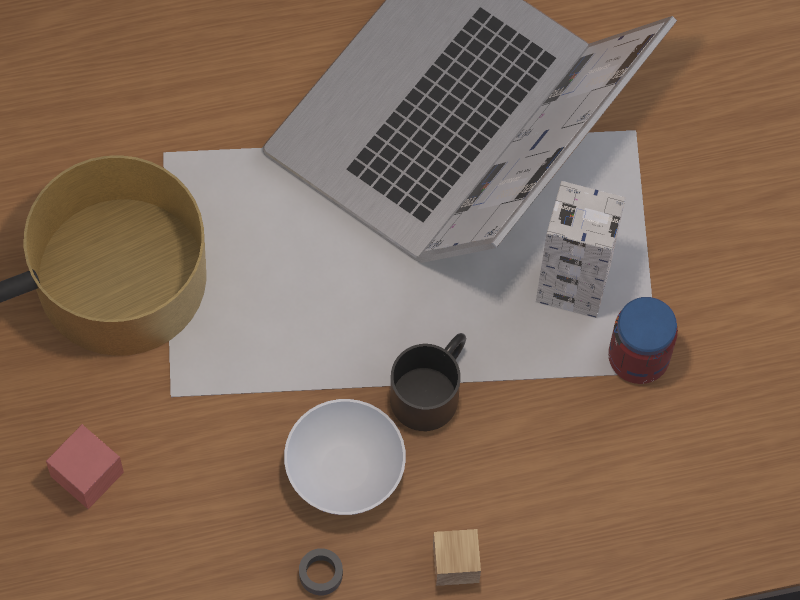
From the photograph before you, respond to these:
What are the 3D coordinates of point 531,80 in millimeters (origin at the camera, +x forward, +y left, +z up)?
(3390, -154, 257)

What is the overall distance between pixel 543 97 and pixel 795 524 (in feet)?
1.91

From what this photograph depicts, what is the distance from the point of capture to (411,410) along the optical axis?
10.459 ft

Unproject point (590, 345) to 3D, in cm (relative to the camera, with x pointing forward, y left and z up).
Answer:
(328.5, -21.7, -5.2)

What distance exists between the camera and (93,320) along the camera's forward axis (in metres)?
3.16

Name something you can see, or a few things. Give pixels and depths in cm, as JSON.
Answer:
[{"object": "block", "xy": [85, 466], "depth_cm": 316.6}, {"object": "pot", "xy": [114, 255], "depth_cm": 331.2}]

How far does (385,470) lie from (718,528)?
37.6 cm

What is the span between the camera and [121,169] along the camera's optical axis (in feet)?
10.71

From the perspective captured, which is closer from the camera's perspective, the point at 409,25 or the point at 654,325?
the point at 654,325

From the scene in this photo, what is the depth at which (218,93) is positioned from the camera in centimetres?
339.5

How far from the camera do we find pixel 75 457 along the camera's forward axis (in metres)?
3.17

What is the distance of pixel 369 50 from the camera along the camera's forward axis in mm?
3402

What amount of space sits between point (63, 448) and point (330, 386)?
31.1 centimetres

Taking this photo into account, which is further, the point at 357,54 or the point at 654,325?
the point at 357,54

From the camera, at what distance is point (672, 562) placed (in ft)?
10.48

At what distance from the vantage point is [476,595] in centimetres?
317.9

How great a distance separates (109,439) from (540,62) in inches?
26.60
